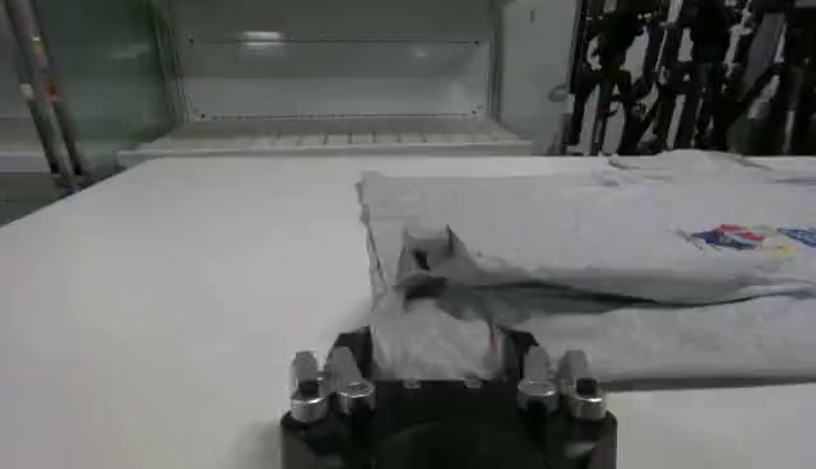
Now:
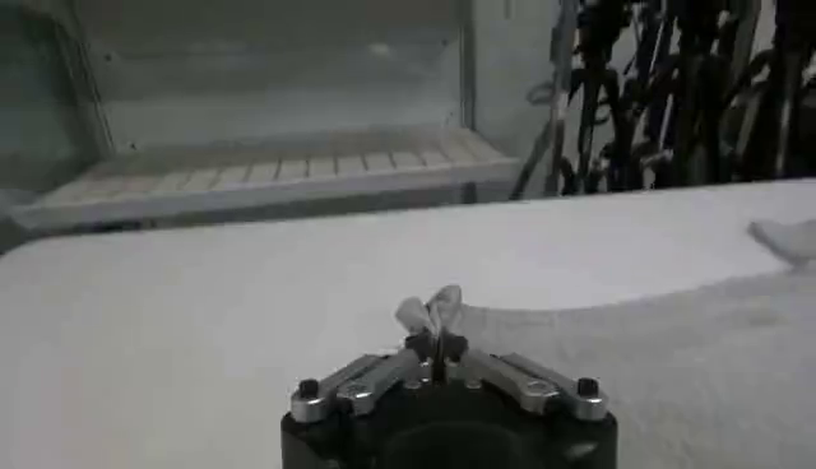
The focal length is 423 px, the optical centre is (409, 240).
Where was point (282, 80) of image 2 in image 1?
[333, 68]
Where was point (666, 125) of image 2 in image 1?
[676, 124]
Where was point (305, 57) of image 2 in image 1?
[354, 49]
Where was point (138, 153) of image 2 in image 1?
[207, 121]
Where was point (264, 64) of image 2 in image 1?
[319, 53]
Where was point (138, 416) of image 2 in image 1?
[253, 228]
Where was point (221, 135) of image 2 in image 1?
[277, 113]
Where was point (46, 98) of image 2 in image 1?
[144, 71]
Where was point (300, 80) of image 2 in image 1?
[348, 69]
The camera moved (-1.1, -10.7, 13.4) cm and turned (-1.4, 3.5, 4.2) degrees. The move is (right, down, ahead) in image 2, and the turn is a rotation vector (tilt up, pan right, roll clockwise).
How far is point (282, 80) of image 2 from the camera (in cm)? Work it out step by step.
Same point in image 1: (333, 68)
Lens distortion: small
With the camera's turn undone = (333, 68) rotated by (1.4, -3.5, -4.2) degrees = (292, 60)
Parallax in y = 60 - 80 = -20 px
Pixels from centre = 60 - 240 = -180 px
Depth = (focal length · move down - pixels from centre · move ahead) / parallax = (423 · (-10.7) - (-180) · 13.4) / (-20) = (-4526.1 - (-2412)) / (-20) = -2114.1 / (-20) = 105.7 cm
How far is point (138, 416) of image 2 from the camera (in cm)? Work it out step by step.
Same point in image 1: (253, 228)
Lens distortion: small
With the camera's turn undone = (253, 228) rotated by (1.4, -3.5, -4.2) degrees = (222, 230)
Parallax in y = 230 - 416 = -186 px
Pixels from centre = 230 - 240 = -10 px
Depth = (focal length · move down - pixels from centre · move ahead) / parallax = (423 · (-10.7) - (-10) · 13.4) / (-186) = (-4526.1 - (-134)) / (-186) = -4392.1 / (-186) = 23.6 cm
